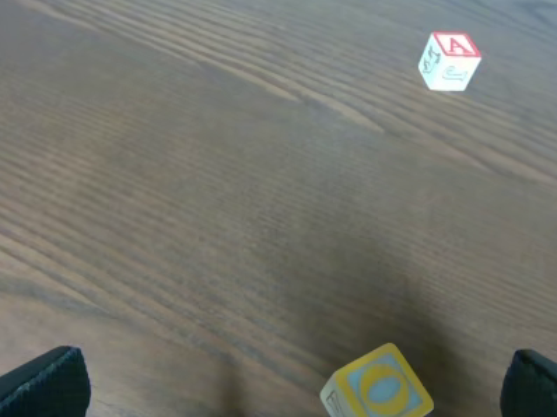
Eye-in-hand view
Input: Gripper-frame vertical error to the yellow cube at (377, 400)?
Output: down: 6.5 cm
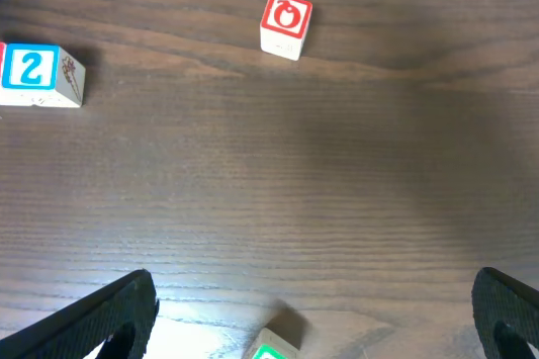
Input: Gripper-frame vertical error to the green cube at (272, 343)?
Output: down: 10.4 cm
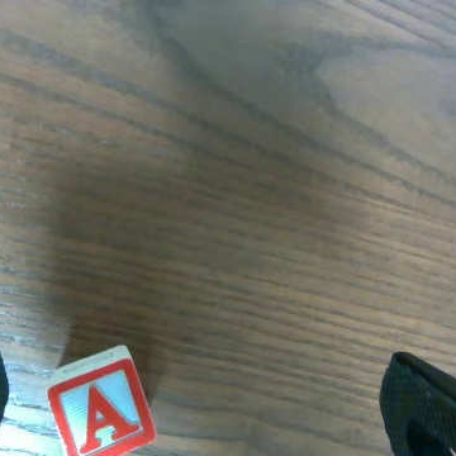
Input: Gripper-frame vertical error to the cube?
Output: down: 4.2 cm
